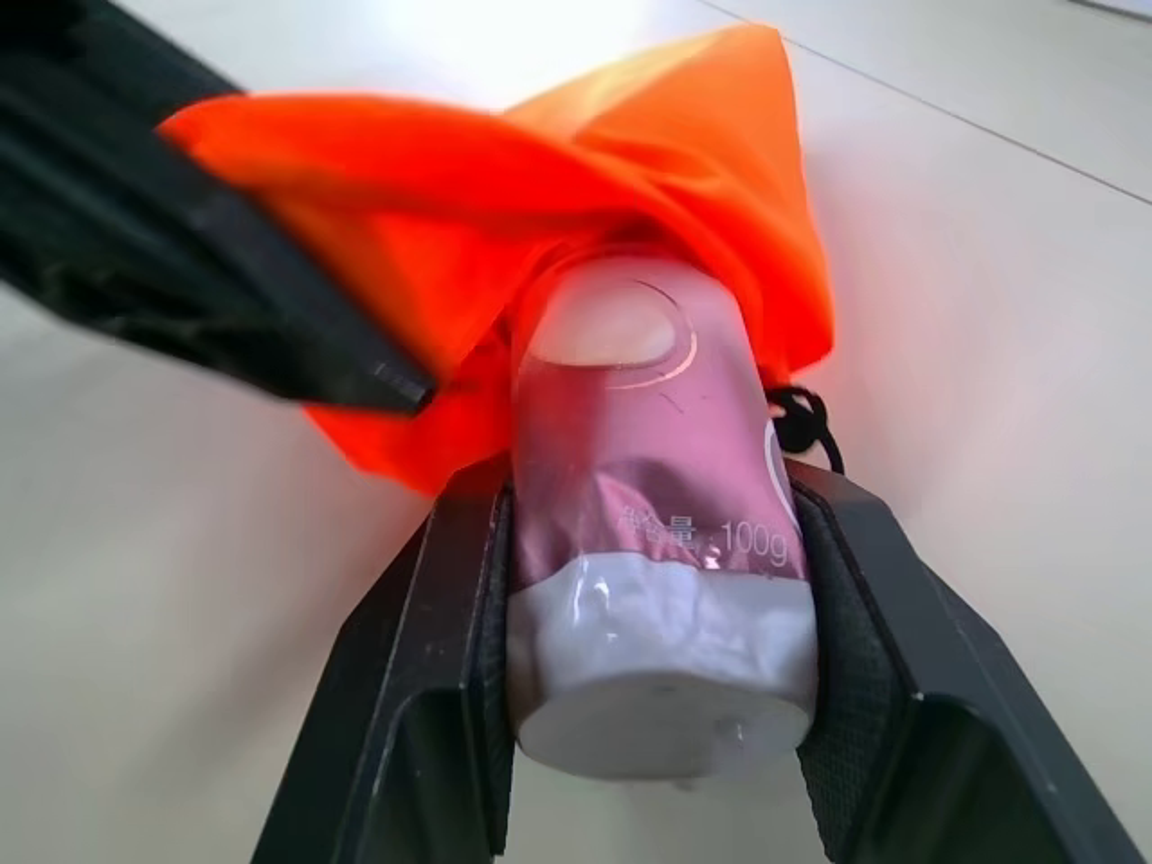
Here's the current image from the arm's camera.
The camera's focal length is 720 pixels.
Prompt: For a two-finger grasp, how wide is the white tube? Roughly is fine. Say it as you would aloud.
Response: three centimetres

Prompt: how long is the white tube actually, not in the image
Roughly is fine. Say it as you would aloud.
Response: six centimetres

